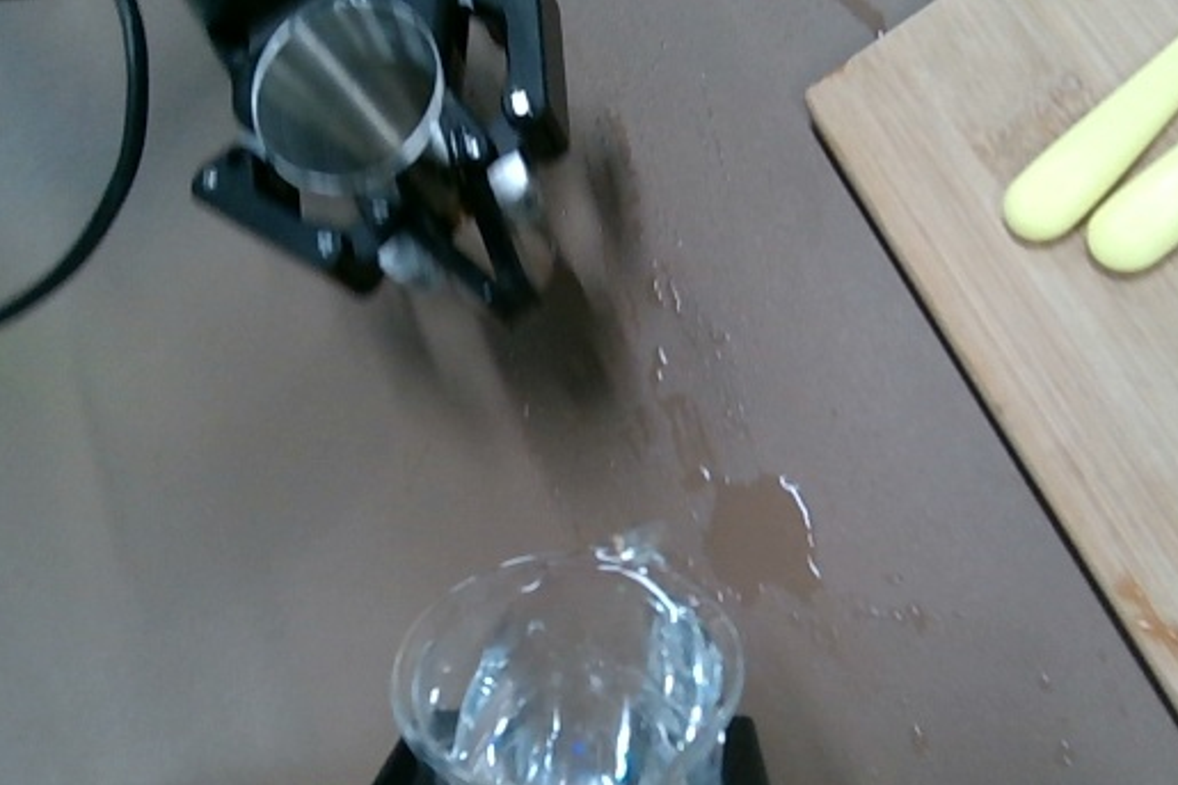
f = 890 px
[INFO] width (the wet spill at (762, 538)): 36 millimetres.
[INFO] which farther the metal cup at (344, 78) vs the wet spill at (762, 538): The wet spill.
